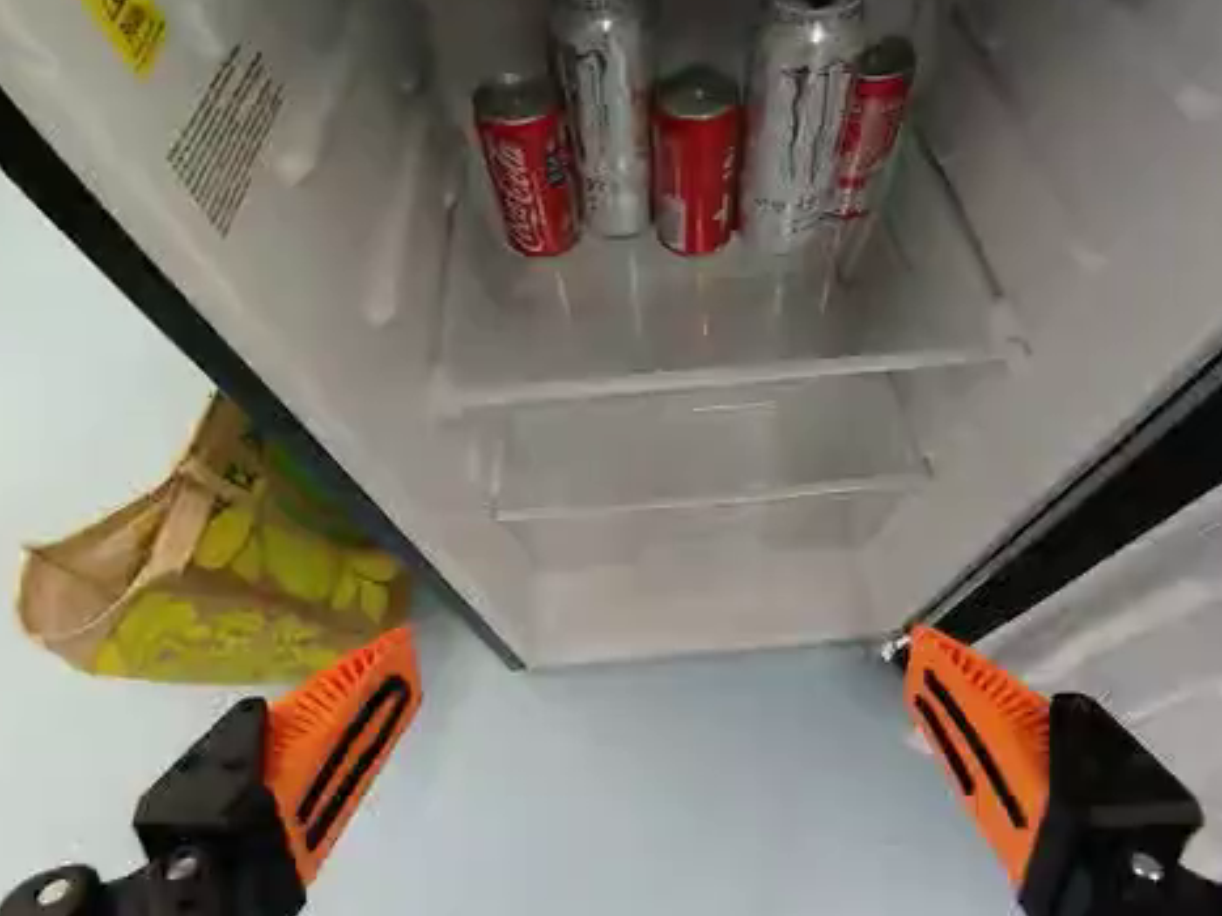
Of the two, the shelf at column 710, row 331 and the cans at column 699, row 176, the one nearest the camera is the cans.
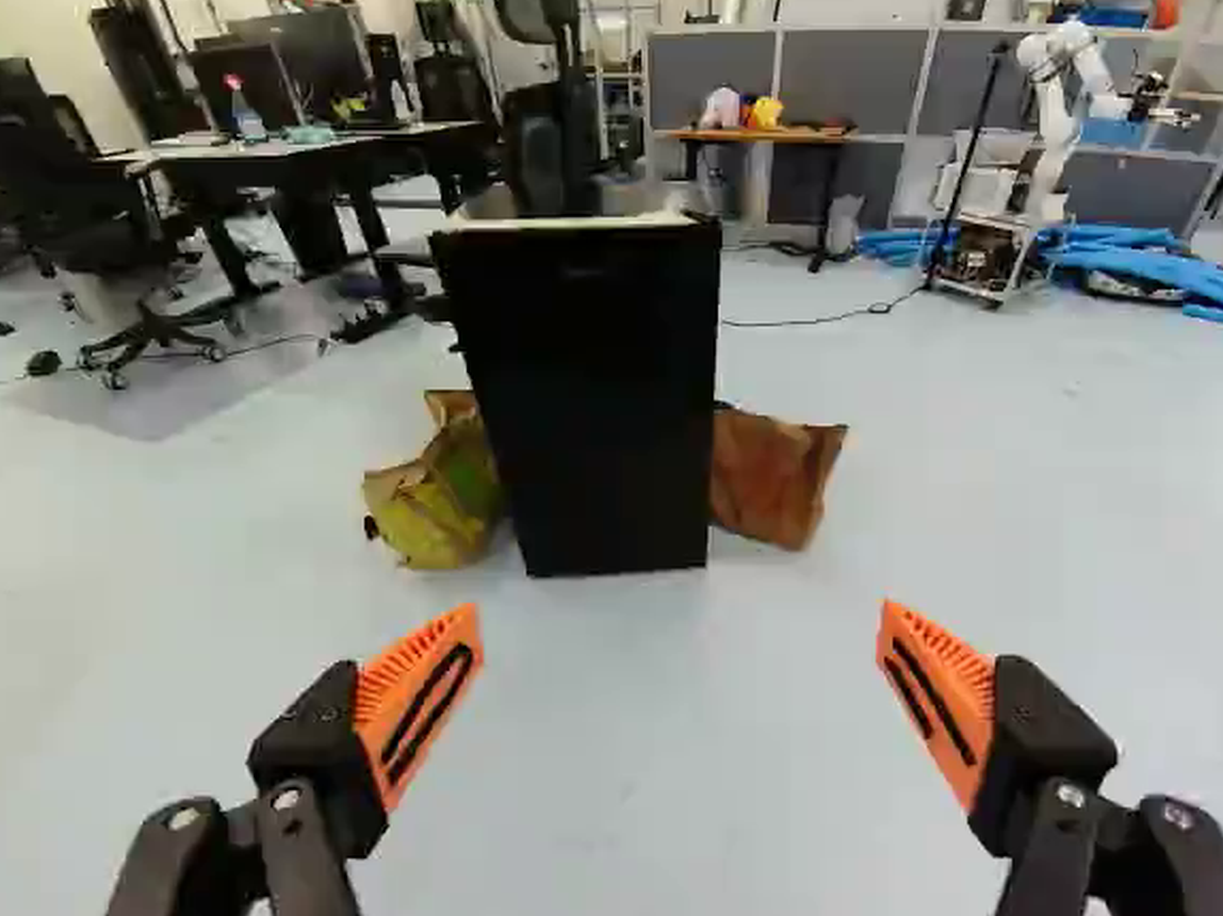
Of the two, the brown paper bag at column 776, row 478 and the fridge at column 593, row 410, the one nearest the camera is the fridge.
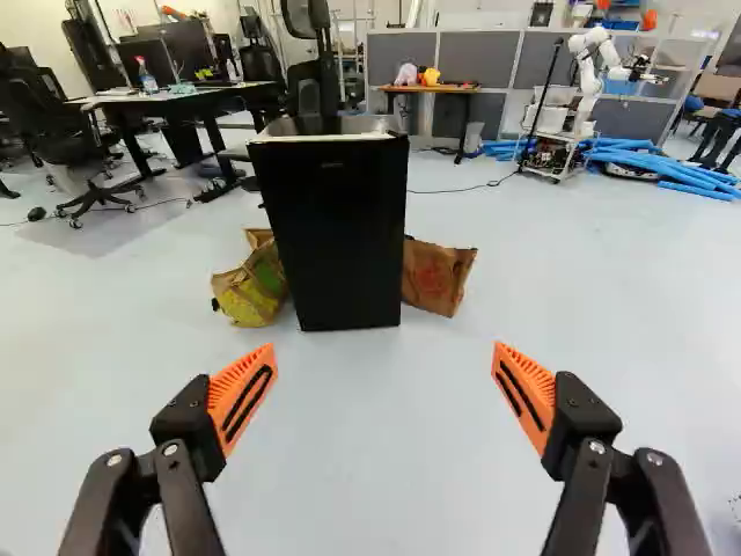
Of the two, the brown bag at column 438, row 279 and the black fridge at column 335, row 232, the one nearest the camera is the black fridge.
